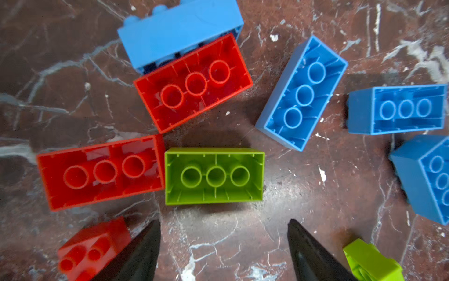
**Question:** Camera's view: is rightward or leftward the way to push the red lego at (102, 171) so it ends up touching the lime green lego at (214, 176)?
**Answer:** rightward

**Question:** If the red lego at (102, 171) slid a bit rightward in the camera's view, would the room between it and the gripper become larger or smaller?
**Answer:** smaller

